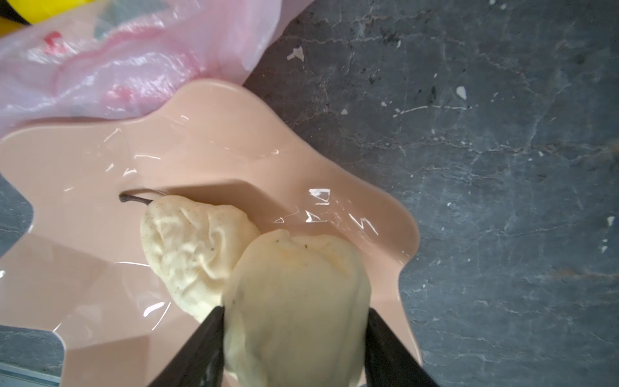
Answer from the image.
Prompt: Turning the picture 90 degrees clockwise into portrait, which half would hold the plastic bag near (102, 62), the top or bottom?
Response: top

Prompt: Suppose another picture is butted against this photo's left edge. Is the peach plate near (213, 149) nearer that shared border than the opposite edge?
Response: yes

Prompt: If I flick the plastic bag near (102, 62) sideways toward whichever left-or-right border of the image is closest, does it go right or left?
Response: left

